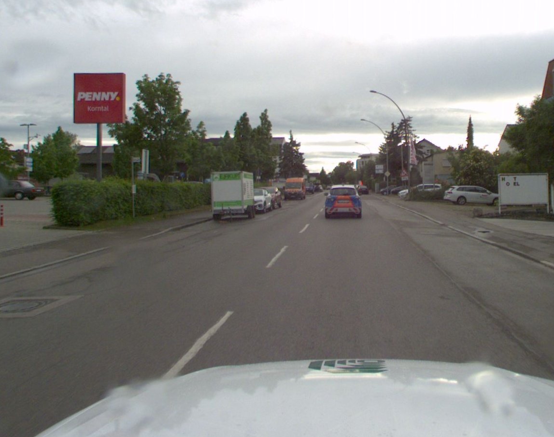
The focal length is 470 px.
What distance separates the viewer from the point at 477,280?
713 cm

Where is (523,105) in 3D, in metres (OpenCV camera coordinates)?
(15.91, -7.16, 27.86)

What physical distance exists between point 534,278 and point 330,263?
12.1 feet

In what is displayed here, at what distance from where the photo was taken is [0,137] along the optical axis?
40.0 metres

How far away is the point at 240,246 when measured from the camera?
1243cm

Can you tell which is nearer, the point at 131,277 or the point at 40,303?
the point at 40,303

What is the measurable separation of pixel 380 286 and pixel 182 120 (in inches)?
836

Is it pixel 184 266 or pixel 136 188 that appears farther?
pixel 136 188

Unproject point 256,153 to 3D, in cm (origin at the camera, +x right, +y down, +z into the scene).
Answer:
(-173, -629, 4604)

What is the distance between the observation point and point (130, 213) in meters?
22.1

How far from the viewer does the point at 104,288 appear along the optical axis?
794 centimetres

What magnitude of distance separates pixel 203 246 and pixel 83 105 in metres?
10.5

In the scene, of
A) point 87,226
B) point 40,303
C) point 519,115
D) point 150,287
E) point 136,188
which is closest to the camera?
point 40,303

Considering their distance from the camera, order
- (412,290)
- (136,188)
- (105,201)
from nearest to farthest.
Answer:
(412,290), (105,201), (136,188)

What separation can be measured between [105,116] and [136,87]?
5.97 meters

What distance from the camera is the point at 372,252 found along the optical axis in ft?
34.1

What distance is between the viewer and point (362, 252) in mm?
10584

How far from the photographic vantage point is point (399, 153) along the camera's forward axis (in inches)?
2884

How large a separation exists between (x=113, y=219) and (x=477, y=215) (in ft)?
52.0

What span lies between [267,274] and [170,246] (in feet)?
18.6

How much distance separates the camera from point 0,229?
667 inches

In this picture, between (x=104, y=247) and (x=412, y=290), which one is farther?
(x=104, y=247)

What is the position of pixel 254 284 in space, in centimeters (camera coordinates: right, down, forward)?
(-30, 98, 744)
